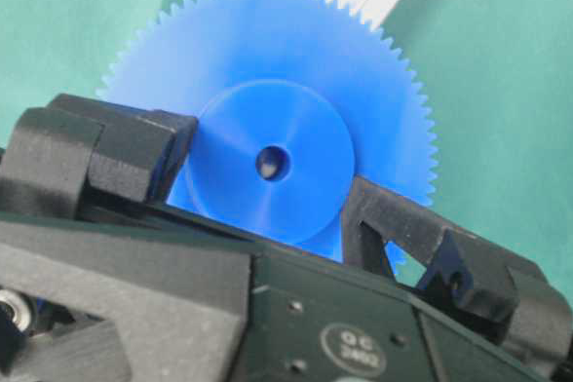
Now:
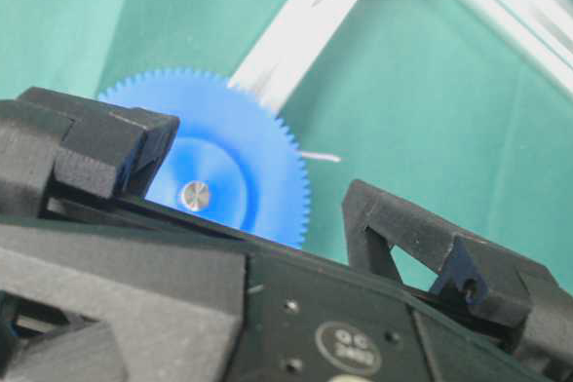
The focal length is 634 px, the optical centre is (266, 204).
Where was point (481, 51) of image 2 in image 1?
out of view
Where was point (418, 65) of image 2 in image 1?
[492, 7]
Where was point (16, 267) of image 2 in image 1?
moved
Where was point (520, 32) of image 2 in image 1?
out of view
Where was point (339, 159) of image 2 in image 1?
hidden
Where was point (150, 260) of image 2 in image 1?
moved
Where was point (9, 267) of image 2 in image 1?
moved
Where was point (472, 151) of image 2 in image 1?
[552, 112]
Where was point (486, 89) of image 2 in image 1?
out of view
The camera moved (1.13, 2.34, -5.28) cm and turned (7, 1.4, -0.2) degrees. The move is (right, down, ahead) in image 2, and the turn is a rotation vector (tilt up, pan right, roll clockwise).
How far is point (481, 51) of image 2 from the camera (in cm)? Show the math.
Same point in image 1: out of view, so can't triangulate
Estimated depth: about 35.4 cm
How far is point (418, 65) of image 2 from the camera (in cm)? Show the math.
Same point in image 1: (492, 7)
Lens distortion: small
Without the rotation = (492, 7) rotated by (-7, -1.4, 0.2) degrees = (469, 91)
Shift in x = 469 - 418 = 51 px
Pixels from centre = 469 - 266 = 203 px
Depth = (focal length * move right - pixels from centre * move ahead) / shift = (634 * 1.13 - 203 * (-5.28)) / 51 = (716.42 - (-1071.84)) / 51 = 1788.26 / 51 = 35.1 cm
